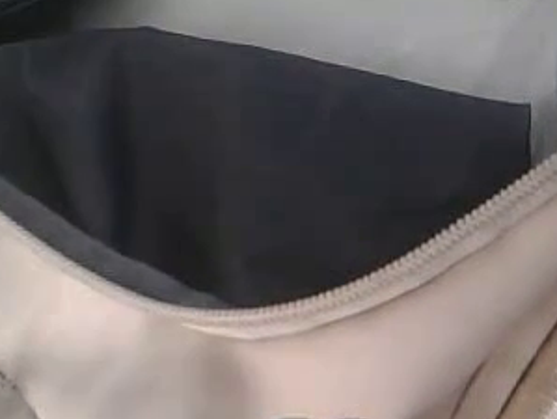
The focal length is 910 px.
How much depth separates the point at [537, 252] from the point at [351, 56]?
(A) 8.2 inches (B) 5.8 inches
(B) 5.8 inches
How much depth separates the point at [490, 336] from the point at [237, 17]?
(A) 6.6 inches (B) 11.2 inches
(A) 6.6 inches
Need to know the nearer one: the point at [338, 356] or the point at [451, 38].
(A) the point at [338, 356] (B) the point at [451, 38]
(A) the point at [338, 356]
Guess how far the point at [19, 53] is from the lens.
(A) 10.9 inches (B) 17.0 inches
(A) 10.9 inches
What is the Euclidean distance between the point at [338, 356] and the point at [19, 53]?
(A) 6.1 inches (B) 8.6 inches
(A) 6.1 inches
